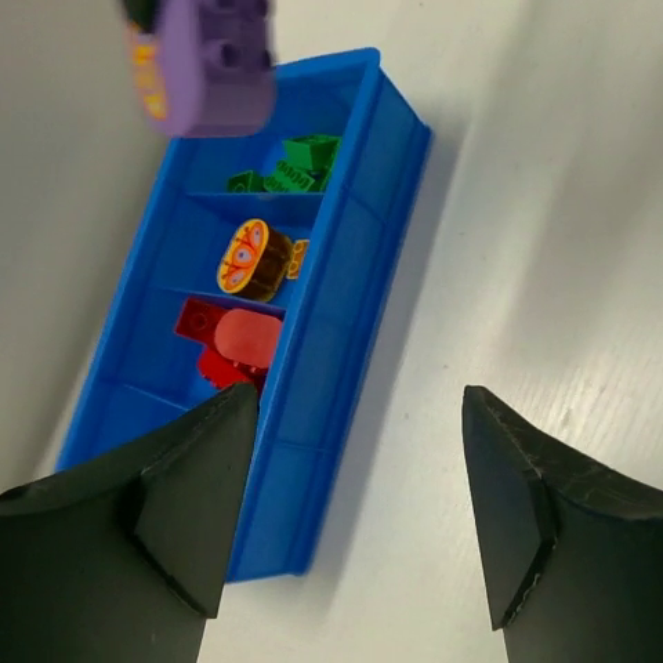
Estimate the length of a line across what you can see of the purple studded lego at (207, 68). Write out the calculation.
Physical size ≈ 4.7 cm
Edge pixels: (134, 68), (271, 68)
Size in the image = 271 − 134 = 137 px
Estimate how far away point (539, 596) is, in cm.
7.8
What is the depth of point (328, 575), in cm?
35.4
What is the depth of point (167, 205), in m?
0.438
